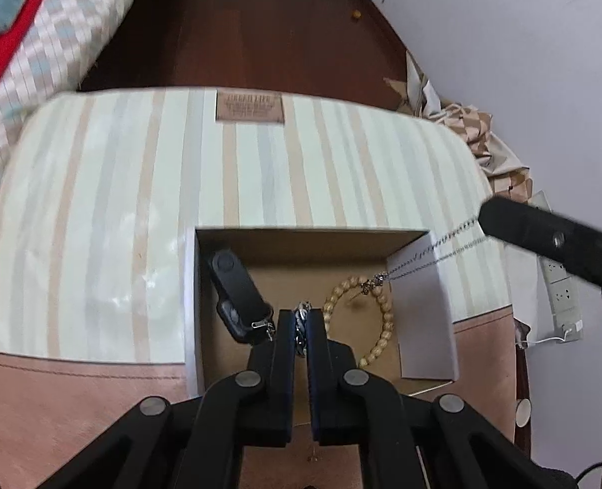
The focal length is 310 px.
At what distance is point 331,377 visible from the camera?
8.4cm

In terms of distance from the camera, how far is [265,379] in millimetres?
82

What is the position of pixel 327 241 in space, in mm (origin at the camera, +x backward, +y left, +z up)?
(-225, -19, 2)

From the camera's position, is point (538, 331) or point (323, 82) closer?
point (538, 331)

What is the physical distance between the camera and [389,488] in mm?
44

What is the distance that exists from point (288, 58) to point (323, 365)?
1.21m

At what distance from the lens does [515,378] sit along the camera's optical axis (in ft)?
0.95

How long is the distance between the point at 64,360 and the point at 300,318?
210 mm

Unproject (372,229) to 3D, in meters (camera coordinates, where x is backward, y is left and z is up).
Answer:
(-0.215, -0.051, 0.010)

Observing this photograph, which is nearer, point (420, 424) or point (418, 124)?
point (420, 424)

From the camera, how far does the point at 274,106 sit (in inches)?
12.60

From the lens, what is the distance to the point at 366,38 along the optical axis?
4.087ft

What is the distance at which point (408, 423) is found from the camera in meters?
0.06

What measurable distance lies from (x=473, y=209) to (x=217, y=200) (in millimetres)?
309

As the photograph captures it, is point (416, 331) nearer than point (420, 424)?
No

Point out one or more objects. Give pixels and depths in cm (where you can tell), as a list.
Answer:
- necklace (375, 283)
- silver chain (302, 332)
- box (295, 243): 22.3 cm

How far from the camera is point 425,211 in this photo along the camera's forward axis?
32.8 cm

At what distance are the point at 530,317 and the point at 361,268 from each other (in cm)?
66.2
